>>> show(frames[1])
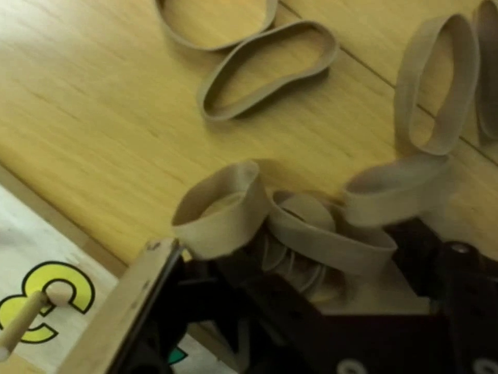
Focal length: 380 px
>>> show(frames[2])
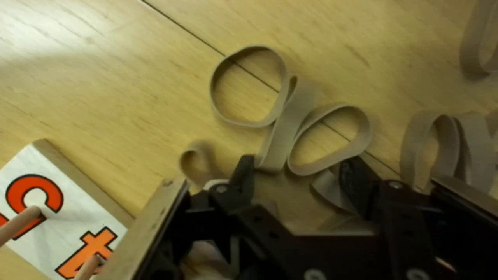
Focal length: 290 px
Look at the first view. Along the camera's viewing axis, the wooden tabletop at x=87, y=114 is 14 centimeters out.
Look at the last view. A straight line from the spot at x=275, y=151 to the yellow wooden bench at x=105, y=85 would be 9 centimeters long.
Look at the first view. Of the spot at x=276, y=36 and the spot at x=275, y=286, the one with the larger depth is the spot at x=276, y=36.
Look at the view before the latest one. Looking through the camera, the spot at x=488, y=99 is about 15 centimeters away.
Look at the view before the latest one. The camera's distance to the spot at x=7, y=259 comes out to 14 centimeters.
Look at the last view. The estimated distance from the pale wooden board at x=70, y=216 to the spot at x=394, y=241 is 15 centimeters.
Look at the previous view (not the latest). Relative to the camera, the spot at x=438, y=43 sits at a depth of 15 centimeters.
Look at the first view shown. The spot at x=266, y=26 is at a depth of 14 centimeters.
